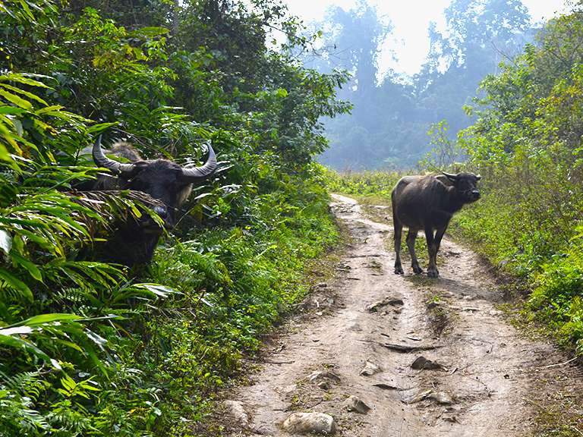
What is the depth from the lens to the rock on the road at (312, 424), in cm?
360.4
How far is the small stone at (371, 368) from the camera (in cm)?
489.8
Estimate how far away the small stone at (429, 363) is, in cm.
502.0
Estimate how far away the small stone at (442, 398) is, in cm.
423.4
